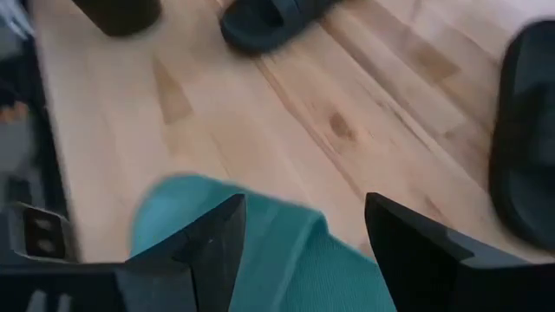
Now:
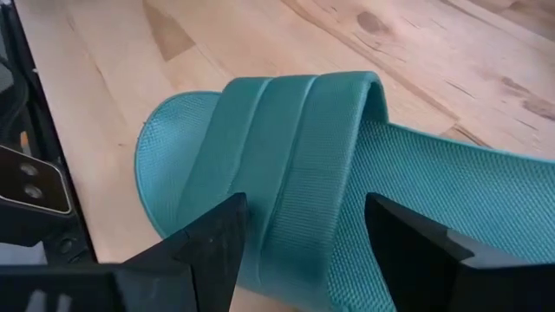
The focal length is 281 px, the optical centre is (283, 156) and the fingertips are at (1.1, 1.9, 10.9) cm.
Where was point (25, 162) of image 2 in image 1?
[41, 216]
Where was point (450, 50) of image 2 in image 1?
[393, 165]
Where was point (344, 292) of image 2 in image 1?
out of view
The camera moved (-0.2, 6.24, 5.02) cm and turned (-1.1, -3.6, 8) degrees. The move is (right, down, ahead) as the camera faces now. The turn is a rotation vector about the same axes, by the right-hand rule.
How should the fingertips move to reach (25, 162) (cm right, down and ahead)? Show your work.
Same point in image 1: (41, 216)
Lens distortion: small
With the camera's turn undone = (41, 216) rotated by (1.1, 3.6, -8) degrees = (81, 238)
Disparity in y = 238 - 162 = 76 px
Pixels from centre = 238 - 156 = 82 px
Depth = (focal length · move down - pixels from centre · move ahead) / disparity = (281 · 6.24 - 82 · 5.02) / 76 = (1753.44 - 411.64) / 76 = 1341.8 / 76 = 17.7 cm
Right of the camera ≈ -16.5 cm
Down from the camera ≈ 0.4 cm
From the fingertips = (right, down, depth) - fingertips = (-16.5, 0.4, 17.7) - (1.1, 1.9, 10.9) = (-17.6, -1.5, 6.8) cm
Between the fingers? no
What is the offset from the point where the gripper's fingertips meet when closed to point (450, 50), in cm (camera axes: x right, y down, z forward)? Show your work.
Same point in image 1: (393, 165)
Lens distortion: small
With the camera's turn undone = (393, 165) rotated by (1.1, 3.6, -8) degrees = (414, 143)
Disparity in y = 143 - 50 = 93 px
Pixels from centre = 143 - 156 = -13 px
Depth = (focal length · move down - pixels from centre · move ahead) / disparity = (281 · 6.24 - (-13) · 5.02) / 93 = (1753.44 - (-65.26)) / 93 = 1818.7 / 93 = 19.6 cm
Right of the camera ≈ 11.8 cm
Down from the camera ≈ -7.5 cm
From the fingertips = (right, down, depth) - fingertips = (11.8, -7.5, 19.6) - (1.1, 1.9, 10.9) = (10.7, -9.4, 8.7) cm
Between the fingers? no
